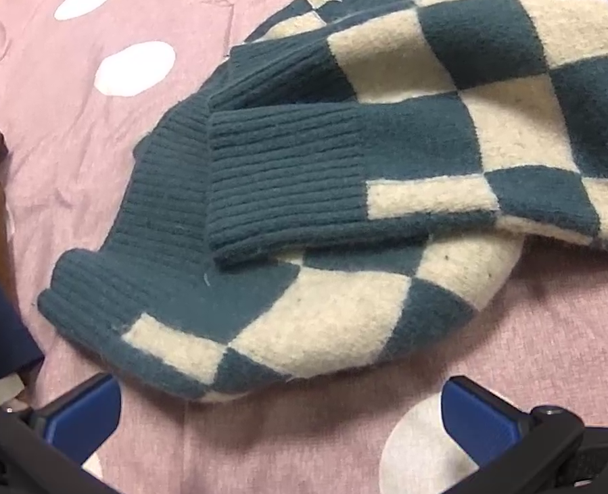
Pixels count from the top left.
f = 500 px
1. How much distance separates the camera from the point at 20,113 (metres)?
0.365 metres
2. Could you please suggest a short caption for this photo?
Checkered sweater on pink fabric
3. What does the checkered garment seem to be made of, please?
It seems to be made of a soft, fuzzy knit such as wool or a wool-like yarn.
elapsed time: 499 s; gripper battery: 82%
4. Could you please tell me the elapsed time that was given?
The elapsed time given is 499 s.
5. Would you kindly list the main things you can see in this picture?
There is a teal and cream checkered knit garment, a pink cloth with white dots, two gripper fingers with blue pads, and part of a dark object at the left edge.
